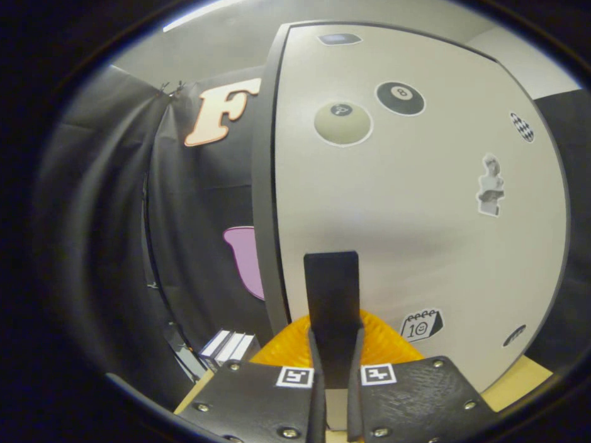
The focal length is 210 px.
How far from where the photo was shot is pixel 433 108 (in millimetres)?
123

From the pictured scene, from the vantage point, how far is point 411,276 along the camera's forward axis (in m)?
0.132

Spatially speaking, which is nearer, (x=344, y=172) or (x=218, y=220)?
(x=344, y=172)

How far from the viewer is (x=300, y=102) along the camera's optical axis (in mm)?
139

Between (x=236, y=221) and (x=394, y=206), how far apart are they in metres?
0.534

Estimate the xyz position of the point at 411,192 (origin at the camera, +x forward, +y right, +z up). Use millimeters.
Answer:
(130, 82, 25)

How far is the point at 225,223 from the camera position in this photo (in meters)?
0.611

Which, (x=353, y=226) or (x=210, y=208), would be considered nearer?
(x=353, y=226)

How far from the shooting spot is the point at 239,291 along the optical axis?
0.619 metres

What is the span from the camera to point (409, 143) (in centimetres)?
12.9

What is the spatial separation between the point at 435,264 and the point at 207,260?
64.8cm

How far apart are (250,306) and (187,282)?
0.254m

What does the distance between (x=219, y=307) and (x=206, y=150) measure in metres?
0.599

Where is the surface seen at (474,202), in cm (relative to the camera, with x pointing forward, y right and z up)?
(12.2, 14.5, 2.1)

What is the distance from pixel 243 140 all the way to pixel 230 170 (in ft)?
0.383

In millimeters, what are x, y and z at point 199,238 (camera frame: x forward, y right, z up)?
(626, -320, -59)

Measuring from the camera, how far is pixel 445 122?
4.82 inches

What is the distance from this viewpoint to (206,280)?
0.633 m

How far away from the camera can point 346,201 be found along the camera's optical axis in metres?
0.137

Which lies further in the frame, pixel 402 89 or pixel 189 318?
pixel 189 318

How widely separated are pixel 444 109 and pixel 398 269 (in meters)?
0.168
